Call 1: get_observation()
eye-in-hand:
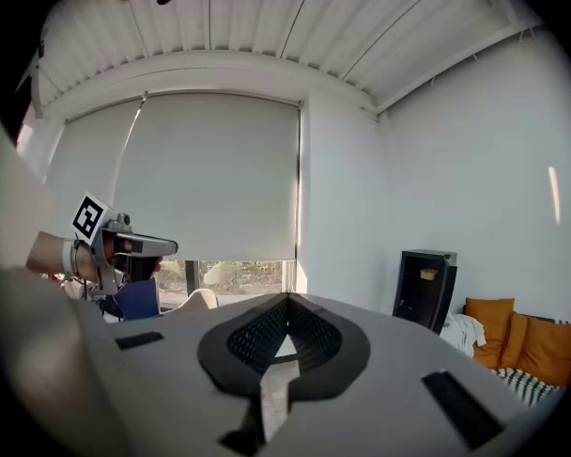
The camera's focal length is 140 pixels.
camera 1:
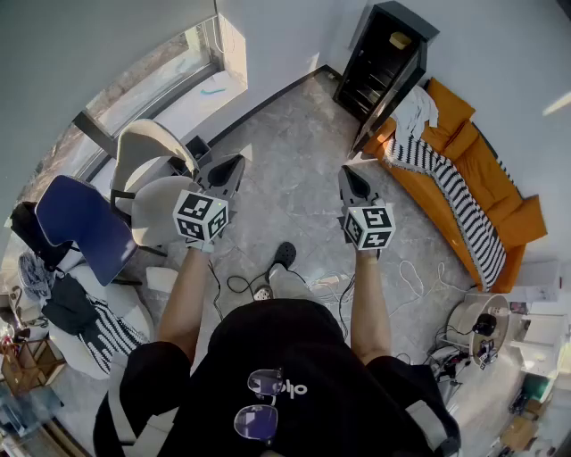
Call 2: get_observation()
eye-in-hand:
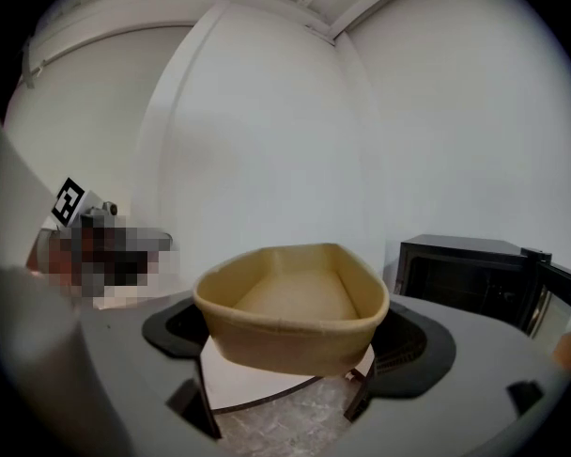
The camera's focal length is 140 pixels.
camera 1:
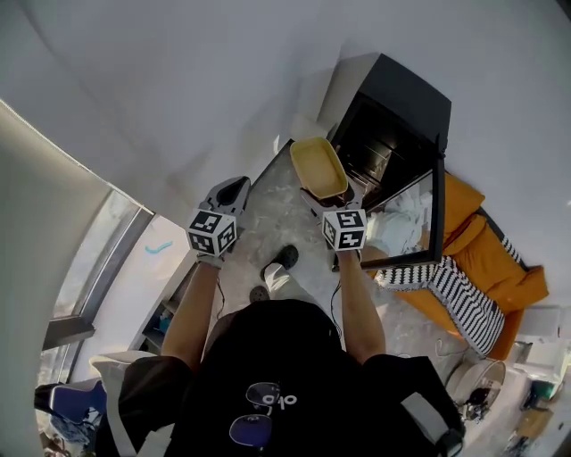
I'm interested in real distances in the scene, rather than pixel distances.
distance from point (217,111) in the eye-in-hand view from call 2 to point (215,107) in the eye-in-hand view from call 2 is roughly 2.3 cm
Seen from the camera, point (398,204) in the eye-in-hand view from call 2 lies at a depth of 60.8 cm.
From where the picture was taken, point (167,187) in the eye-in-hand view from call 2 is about 35.6 cm away.
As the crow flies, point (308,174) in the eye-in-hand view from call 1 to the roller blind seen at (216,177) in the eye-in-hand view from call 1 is 79.2 cm.
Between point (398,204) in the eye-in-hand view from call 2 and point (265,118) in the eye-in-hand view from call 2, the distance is 74.5 cm.
